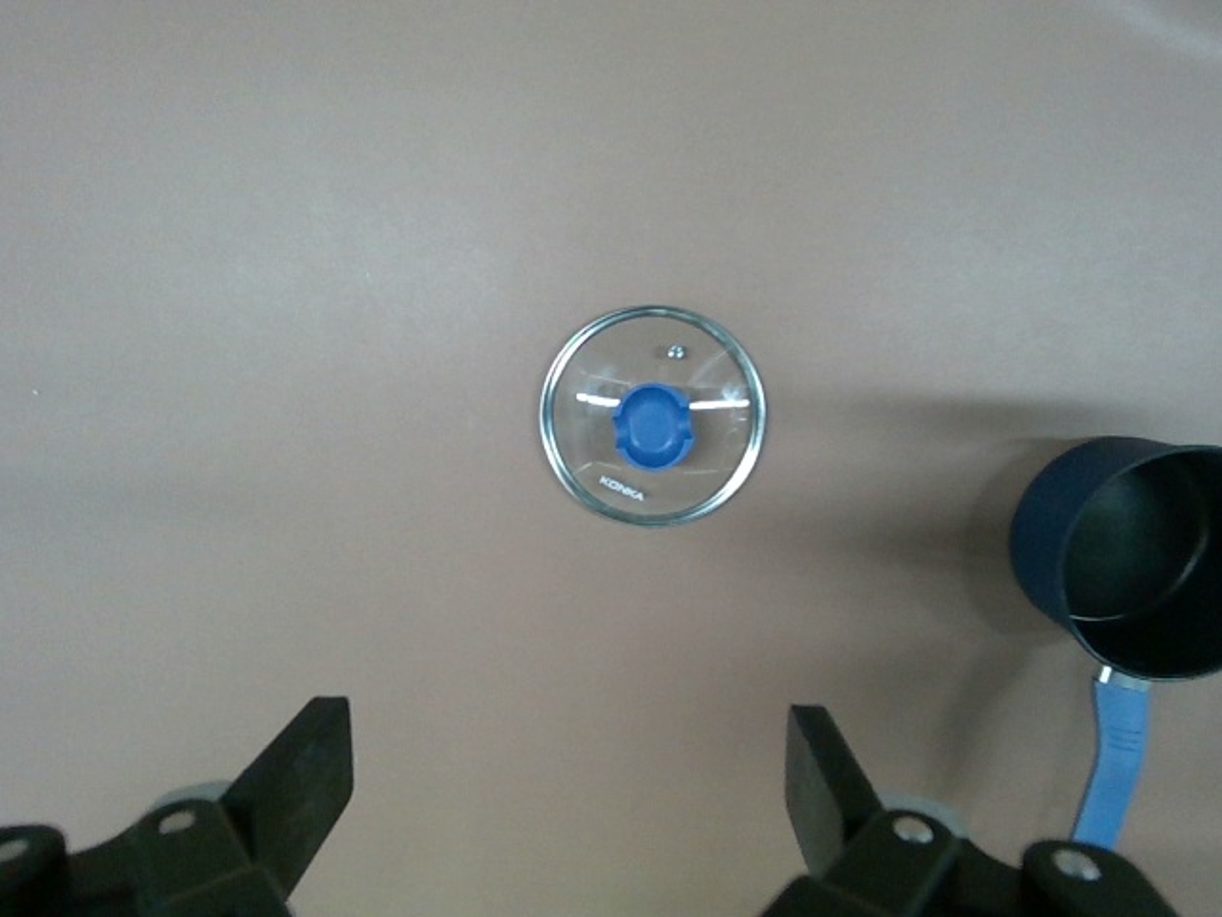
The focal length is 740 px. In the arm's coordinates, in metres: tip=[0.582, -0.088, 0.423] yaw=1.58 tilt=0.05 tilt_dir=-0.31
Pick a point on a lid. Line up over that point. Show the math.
Lid: at (657, 415)
Spot straight below the gripper: (613, 470)
Offset right in the picture ≈ 0.033 m
Offset up in the picture ≈ 0.047 m
Picture right, in the arm's axes = (cos(yaw), sin(yaw)) = (cos(1.58), sin(1.58)) = (-0.009, 1.000)
Picture up, in the arm's axes = (-sin(yaw), cos(yaw)) = (-1.000, -0.009)
Move = offset right × picture right + offset up × picture up = 0.033 × (-0.009, 1.000) + 0.047 × (-1.000, -0.009) = (-0.047, 0.033) m
Target = tip + move = (0.582, -0.088) + (-0.047, 0.033) = (0.535, -0.055) m
Length of the move = √((-0.047)² + 0.033²) = 0.057 m
Already lined up (within 0.02 m)? 0.057 ≥ 0.02, so no
